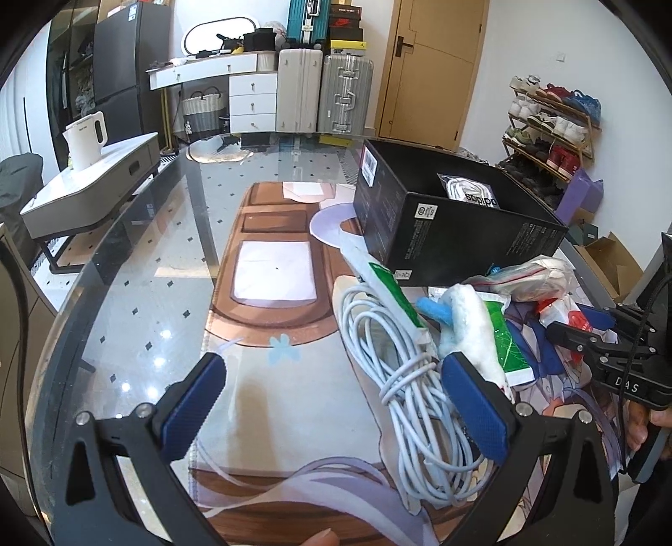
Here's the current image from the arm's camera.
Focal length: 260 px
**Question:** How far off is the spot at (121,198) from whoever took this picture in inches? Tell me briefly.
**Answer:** Approximately 26.9 inches.

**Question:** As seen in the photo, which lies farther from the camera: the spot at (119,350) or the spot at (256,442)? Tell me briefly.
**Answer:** The spot at (119,350) is further.

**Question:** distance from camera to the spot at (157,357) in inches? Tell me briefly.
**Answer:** Maybe 5.0 inches.

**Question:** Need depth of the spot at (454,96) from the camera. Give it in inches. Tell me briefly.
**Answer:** Roughly 71.7 inches from the viewpoint.

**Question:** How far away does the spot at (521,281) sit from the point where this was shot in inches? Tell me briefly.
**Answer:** It's roughly 6.2 inches from the lens.

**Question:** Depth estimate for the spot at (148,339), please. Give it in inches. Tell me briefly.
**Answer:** Somewhere near 5.3 inches.

